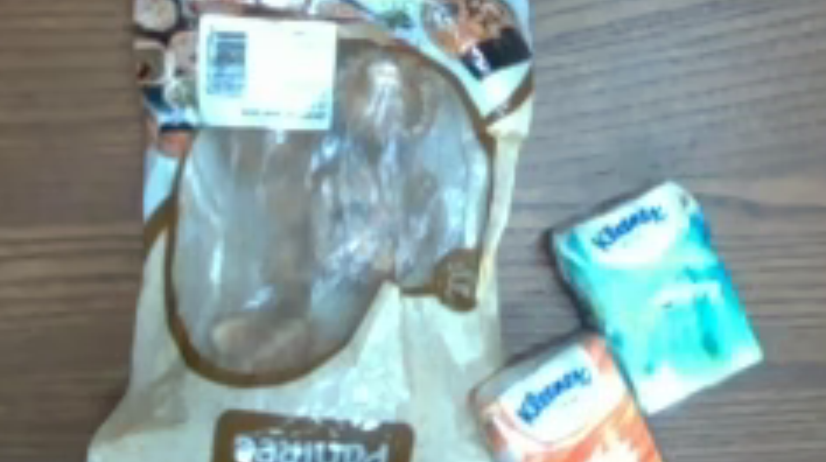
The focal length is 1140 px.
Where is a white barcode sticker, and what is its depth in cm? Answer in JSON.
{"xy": [264, 54], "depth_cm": 41.0}
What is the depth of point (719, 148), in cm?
45.2
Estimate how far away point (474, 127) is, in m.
0.43
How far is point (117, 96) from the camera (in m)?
0.44
